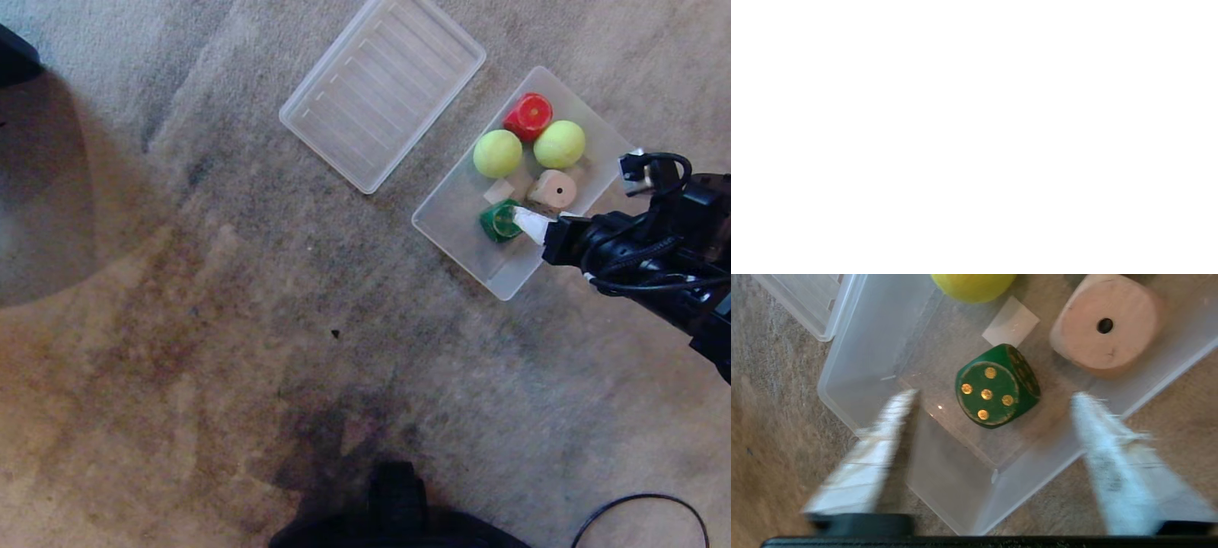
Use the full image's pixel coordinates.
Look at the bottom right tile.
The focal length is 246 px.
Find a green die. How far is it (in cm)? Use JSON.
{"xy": [995, 390], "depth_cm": 17.9}
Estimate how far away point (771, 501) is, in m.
0.484
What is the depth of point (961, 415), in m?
0.260
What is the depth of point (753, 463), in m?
0.477
